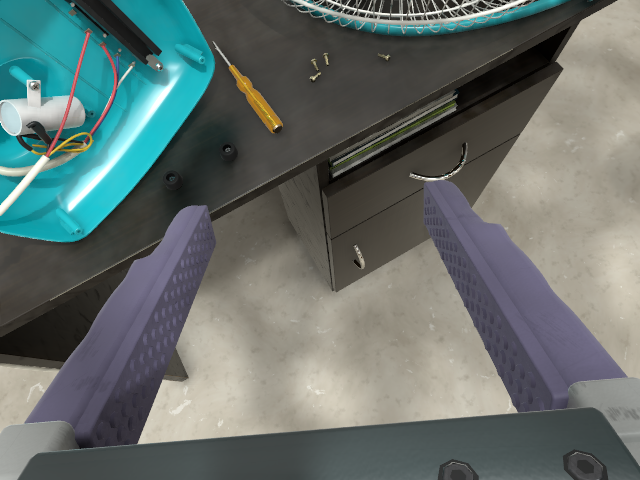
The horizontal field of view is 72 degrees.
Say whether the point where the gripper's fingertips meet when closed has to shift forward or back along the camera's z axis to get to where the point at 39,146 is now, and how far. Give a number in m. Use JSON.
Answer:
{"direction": "forward", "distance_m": 0.193}

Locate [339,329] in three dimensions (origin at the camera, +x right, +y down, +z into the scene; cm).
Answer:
(5.0, 22.9, 112.2)

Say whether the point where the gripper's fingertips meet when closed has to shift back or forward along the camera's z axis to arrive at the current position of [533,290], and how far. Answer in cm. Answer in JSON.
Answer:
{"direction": "back", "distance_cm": 6.9}

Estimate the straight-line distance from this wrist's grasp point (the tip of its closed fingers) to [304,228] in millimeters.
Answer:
827

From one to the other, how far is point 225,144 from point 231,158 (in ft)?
0.047

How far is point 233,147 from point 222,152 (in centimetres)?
1.2

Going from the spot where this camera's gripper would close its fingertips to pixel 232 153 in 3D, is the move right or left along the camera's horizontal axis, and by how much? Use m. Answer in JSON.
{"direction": "left", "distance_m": 0.083}

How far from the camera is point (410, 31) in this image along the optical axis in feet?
1.560

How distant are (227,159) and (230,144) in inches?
0.58

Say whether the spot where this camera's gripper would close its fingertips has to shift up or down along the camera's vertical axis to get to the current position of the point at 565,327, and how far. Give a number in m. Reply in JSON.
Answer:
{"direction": "down", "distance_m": 0.028}

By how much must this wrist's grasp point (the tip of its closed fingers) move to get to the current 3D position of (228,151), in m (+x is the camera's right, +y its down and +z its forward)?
(-0.088, -0.076, 0.260)

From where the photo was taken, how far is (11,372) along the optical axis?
3.712ft

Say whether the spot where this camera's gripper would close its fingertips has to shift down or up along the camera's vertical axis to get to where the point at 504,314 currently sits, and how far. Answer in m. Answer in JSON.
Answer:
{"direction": "down", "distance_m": 0.026}

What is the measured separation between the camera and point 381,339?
43.62 inches

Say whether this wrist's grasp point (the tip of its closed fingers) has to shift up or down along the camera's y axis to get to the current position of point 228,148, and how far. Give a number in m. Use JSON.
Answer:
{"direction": "up", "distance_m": 0.079}

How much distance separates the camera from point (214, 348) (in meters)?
1.123

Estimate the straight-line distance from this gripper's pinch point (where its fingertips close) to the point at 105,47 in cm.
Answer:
30.8

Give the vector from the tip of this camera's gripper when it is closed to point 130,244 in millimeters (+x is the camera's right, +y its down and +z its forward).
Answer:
(-180, 15, 251)

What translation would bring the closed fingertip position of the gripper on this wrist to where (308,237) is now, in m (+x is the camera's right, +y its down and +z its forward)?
(-0.025, 0.004, 0.846)

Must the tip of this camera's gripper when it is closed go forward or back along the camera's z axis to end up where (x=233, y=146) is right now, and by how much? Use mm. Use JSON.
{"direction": "forward", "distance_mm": 256}
